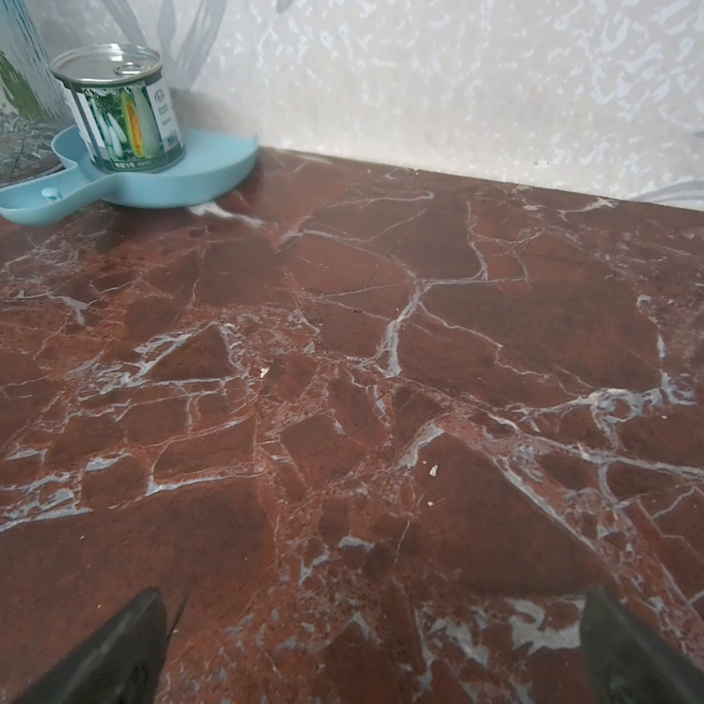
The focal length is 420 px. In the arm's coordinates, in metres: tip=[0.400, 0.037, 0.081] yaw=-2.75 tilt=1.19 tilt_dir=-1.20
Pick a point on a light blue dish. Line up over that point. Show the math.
Light blue dish: pixel (177, 178)
Where the gripper would land: (358, 664)
Gap right in the image ≈ -0.139 m
Gap up in the image ≈ 0.265 m
Image right, in the arm's axes = (cos(yaw), sin(yaw)) = (cos(-2.75), sin(-2.75)) = (-0.924, -0.382)
Image up, in the arm's axes = (-sin(yaw), cos(yaw)) = (0.382, -0.924)
Move = gap right × image right + gap up × image up = -0.139 × (-0.924, -0.382) + 0.265 × (0.382, -0.924) = (0.230, -0.192) m
Goal = tip + move = (0.400, 0.037) + (0.230, -0.192) = (0.630, -0.155) m
Distance to move = √(0.230² + (-0.192)²) = 0.300 m
Lined up already (within 0.02 m)? 0.300 ≥ 0.02, so no
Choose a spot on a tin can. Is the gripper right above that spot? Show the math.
Tin can: pixel (124, 112)
Where the gripper would land: (358, 664)
Gap right in the image ≈ -0.182 m
Gap up in the image ≈ 0.303 m
Image right, in the arm's axes = (cos(yaw), sin(yaw)) = (cos(-2.75), sin(-2.75)) = (-0.924, -0.382)
Image up, in the arm's axes = (-sin(yaw), cos(yaw)) = (0.382, -0.924)
Move = gap right × image right + gap up × image up = -0.182 × (-0.924, -0.382) + 0.303 × (0.382, -0.924) = (0.284, -0.210) m
Goal = tip + move = (0.400, 0.037) + (0.284, -0.210) = (0.684, -0.173) m
Distance to move = √(0.284² + (-0.210)²) = 0.353 m
Lined up (within 0.02 m)? 0.353 ≥ 0.02, so no
